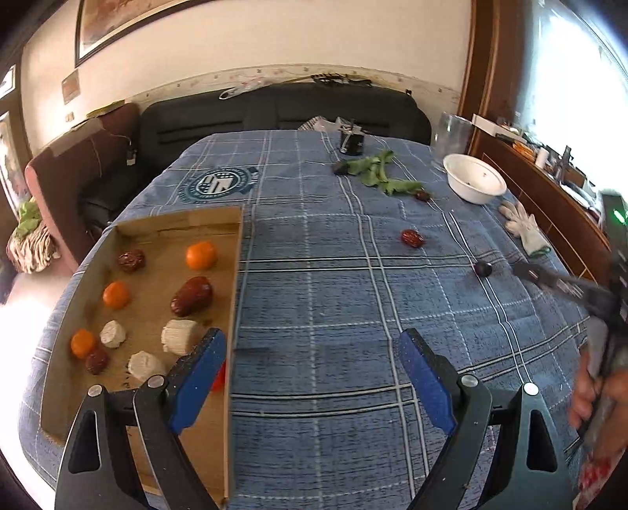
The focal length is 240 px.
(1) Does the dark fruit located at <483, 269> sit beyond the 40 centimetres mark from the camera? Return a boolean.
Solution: false
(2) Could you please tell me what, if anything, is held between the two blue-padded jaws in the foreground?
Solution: Nothing is held between the jaws.
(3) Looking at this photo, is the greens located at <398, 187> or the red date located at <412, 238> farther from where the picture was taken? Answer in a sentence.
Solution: The greens lie farther out.
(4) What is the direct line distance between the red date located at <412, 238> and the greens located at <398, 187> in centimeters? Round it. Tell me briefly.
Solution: approx 14 centimetres
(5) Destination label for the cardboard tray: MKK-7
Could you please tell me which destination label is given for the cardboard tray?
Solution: MKK-7
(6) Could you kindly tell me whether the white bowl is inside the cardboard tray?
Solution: No, it is not.
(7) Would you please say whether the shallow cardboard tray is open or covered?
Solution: The tray is open at the top.
